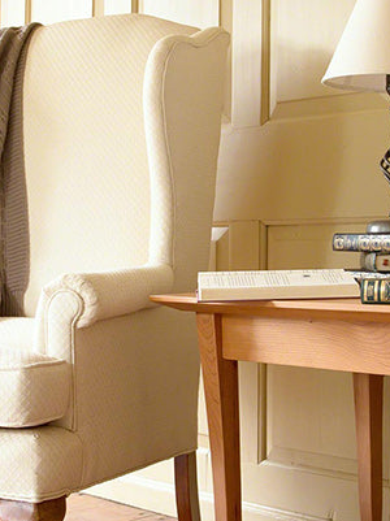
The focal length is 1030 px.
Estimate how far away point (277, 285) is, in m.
1.388
